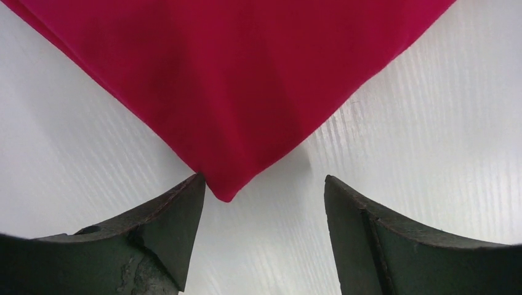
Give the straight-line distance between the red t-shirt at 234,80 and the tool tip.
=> 5.7 centimeters
